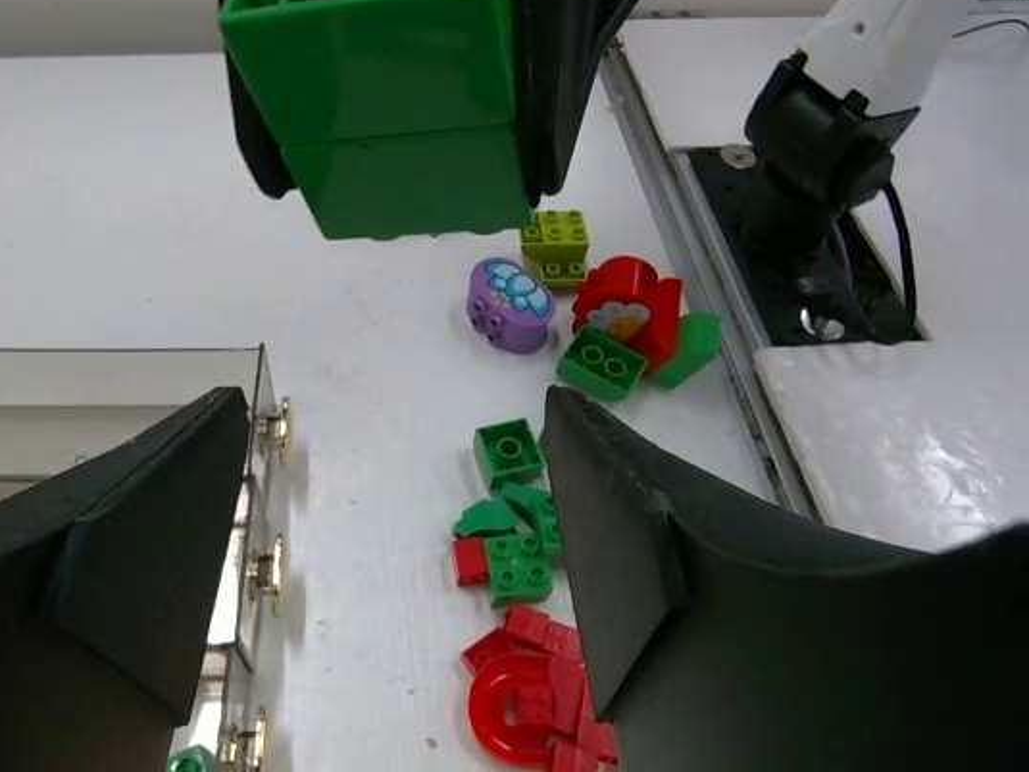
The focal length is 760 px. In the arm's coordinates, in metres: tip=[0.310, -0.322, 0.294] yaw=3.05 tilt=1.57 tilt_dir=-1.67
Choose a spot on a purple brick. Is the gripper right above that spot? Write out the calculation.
Purple brick: pixel (510, 305)
Going straight down, the gripper lands at: (389, 402)
Offset right in the image ≈ 0.072 m
Offset up in the image ≈ 0.231 m
Image right, in the arm's axes = (cos(yaw), sin(yaw)) = (cos(3.05), sin(3.05)) = (-0.996, 0.091)
Image up, in the arm's axes = (-sin(yaw), cos(yaw)) = (-0.091, -0.996)
Move = offset right × image right + offset up × image up = 0.072 × (-0.996, 0.091) + 0.231 × (-0.091, -0.996) = (-0.093, -0.224) m
New position = tip + move = (0.310, -0.322) + (-0.093, -0.224) = (0.217, -0.546) m
Length of the move = √((-0.093)² + (-0.224)²) = 0.243 m
Lined up (within 0.02 m)? 0.243 ≥ 0.02, so no
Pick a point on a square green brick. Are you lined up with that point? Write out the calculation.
Square green brick: pixel (556, 237)
Going straight down, the gripper lands at: (389, 402)
Offset right in the image ≈ 0.107 m
Offset up in the image ≈ 0.283 m
Image right, in the arm's axes = (cos(yaw), sin(yaw)) = (cos(3.05), sin(3.05)) = (-0.996, 0.091)
Image up, in the arm's axes = (-sin(yaw), cos(yaw)) = (-0.091, -0.996)
Move = offset right × image right + offset up × image up = 0.107 × (-0.996, 0.091) + 0.283 × (-0.091, -0.996) = (-0.132, -0.272) m
New position = tip + move = (0.310, -0.322) + (-0.132, -0.272) = (0.178, -0.594) m
Length of the move = √((-0.132)² + (-0.272)²) = 0.302 m
Lined up (within 0.02 m)? 0.302 ≥ 0.02, so no
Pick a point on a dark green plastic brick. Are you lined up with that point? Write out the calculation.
Dark green plastic brick: pixel (504, 449)
Going straight down, the gripper lands at: (389, 402)
Offset right in the image ≈ 0.064 m
Offset up in the image ≈ 0.138 m (as if seen from straight overhead; perspective puts the point's pixel below the landing spot)
Image right, in the arm's axes = (cos(yaw), sin(yaw)) = (cos(3.05), sin(3.05)) = (-0.996, 0.091)
Image up, in the arm's axes = (-sin(yaw), cos(yaw)) = (-0.091, -0.996)
Move = offset right × image right + offset up × image up = 0.064 × (-0.996, 0.091) + 0.138 × (-0.091, -0.996) = (-0.076, -0.132) m
New position = tip + move = (0.310, -0.322) + (-0.076, -0.132) = (0.234, -0.454) m
Length of the move = √((-0.076)² + (-0.132)²) = 0.152 m
Lined up (within 0.02 m)? 0.152 ≥ 0.02, so no
